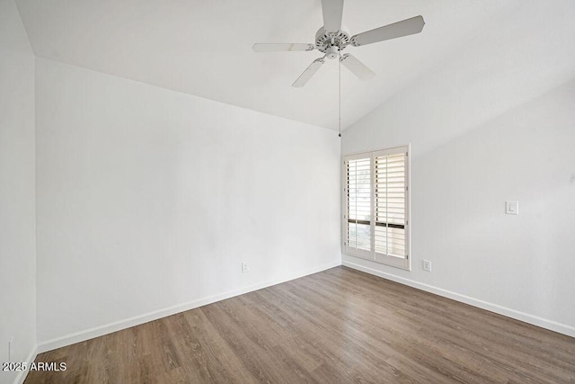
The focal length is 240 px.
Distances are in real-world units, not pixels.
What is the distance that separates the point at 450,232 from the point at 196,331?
10.3 ft

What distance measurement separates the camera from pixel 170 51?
7.20ft

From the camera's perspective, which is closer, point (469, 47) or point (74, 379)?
point (74, 379)

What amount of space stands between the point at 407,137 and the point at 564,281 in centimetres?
218

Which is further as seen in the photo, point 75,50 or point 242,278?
point 242,278

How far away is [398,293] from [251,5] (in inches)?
140

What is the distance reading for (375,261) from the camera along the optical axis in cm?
381

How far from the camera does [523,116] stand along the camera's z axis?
2467 millimetres

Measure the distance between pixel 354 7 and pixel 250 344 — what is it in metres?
3.12

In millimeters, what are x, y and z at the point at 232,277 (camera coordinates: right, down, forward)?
(-720, 1113, 3088)

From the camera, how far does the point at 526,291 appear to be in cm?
245

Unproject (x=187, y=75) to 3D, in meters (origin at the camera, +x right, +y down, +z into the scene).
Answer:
(-1.05, -1.23, 2.49)

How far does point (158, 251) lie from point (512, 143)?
3.98 meters

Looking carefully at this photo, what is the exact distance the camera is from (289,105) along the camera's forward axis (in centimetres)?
331

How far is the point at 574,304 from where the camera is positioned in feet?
7.19

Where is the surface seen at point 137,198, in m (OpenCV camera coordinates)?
(-1.55, 0.06, 2.44)

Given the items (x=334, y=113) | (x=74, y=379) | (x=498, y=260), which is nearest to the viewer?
(x=74, y=379)

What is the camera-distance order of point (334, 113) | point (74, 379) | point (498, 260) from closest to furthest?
point (74, 379) < point (498, 260) < point (334, 113)

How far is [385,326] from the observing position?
2375mm

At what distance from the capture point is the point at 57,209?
207 cm

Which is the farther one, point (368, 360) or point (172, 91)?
point (172, 91)

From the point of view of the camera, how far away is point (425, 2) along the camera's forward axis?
83.7 inches

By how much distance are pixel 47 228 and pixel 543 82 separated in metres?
4.82
